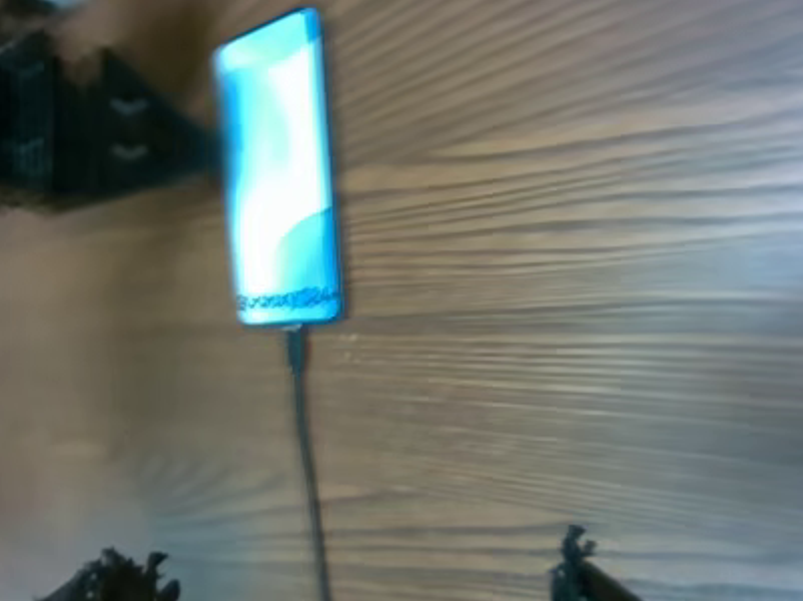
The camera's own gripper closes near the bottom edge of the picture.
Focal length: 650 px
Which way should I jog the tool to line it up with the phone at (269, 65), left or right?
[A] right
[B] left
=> B
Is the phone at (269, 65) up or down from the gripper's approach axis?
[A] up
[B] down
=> A
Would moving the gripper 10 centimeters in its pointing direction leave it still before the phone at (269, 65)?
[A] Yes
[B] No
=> A
